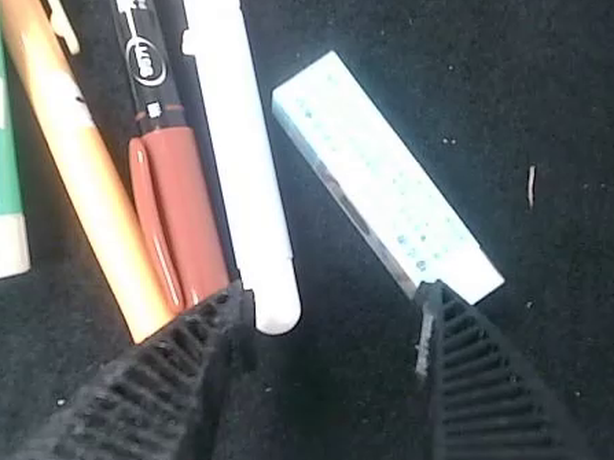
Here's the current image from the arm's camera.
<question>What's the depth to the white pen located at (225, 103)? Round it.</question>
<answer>0.14 metres from the camera.</answer>
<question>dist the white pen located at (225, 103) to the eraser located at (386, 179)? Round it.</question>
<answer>Roughly 0.04 metres.</answer>
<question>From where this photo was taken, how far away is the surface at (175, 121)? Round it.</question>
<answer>It's roughly 0.15 metres from the lens.</answer>
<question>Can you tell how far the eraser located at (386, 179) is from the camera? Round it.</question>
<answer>Around 0.14 metres.</answer>
